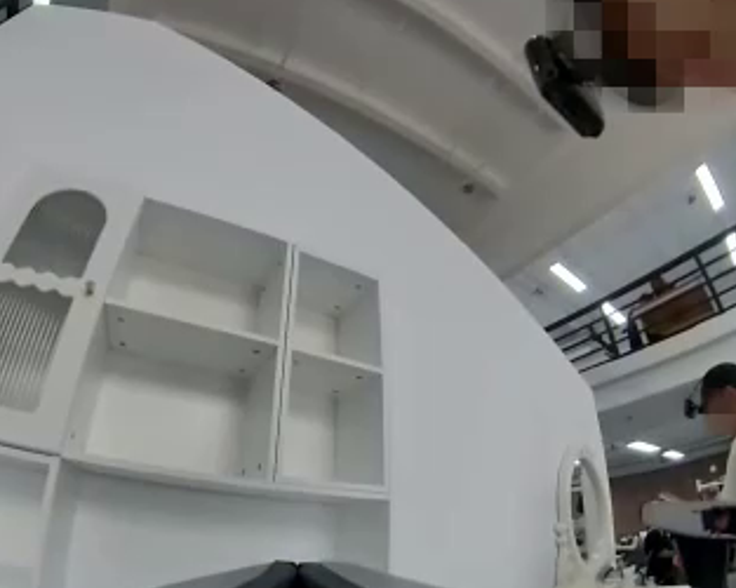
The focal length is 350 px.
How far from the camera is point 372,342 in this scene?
39.83 inches

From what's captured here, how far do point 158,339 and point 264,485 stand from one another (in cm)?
42.8

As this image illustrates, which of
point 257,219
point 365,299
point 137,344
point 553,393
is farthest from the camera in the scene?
point 553,393

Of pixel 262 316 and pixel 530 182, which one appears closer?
pixel 262 316

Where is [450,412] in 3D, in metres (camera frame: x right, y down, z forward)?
(0.334, 0.451, 1.349)

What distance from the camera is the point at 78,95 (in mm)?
1159

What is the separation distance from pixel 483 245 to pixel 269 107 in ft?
16.983

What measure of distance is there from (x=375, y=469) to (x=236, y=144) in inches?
55.04

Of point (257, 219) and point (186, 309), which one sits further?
point (257, 219)

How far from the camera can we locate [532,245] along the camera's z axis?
5955 mm

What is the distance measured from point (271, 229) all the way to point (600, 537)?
2463 mm

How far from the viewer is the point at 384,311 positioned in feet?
3.443

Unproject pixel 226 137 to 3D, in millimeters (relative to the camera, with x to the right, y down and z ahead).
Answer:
(-574, -700, 1467)

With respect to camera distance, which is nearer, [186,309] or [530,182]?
[186,309]

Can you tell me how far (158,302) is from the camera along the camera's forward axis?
91.1 cm

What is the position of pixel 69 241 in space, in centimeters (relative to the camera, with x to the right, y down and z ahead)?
(-62.8, -15.4, 62.3)

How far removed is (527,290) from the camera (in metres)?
6.273

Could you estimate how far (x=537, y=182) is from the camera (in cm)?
595.0

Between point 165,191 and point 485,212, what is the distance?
19.829ft

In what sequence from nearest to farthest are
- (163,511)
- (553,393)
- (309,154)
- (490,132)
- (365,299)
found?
(163,511) → (365,299) → (309,154) → (553,393) → (490,132)

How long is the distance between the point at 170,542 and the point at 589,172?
6.772m

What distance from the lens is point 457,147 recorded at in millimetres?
5939

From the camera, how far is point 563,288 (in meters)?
6.039
